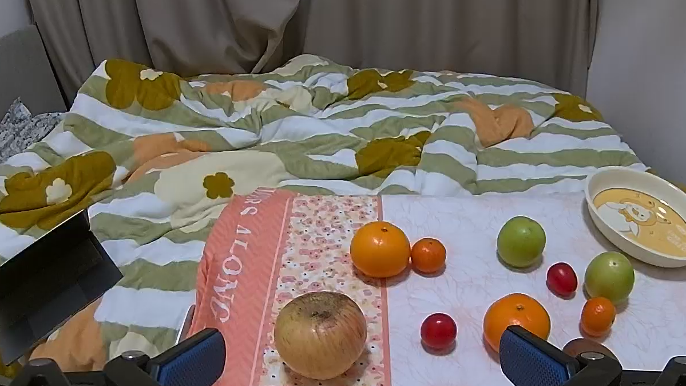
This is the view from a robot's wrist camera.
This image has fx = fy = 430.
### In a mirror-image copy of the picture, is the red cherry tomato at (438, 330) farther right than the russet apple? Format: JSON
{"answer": "no"}

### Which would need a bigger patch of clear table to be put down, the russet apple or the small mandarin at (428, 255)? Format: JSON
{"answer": "the russet apple"}

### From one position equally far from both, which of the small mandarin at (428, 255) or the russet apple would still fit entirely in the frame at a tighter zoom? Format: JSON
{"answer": "the small mandarin"}

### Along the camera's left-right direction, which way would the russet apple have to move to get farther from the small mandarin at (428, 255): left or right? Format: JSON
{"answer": "left"}

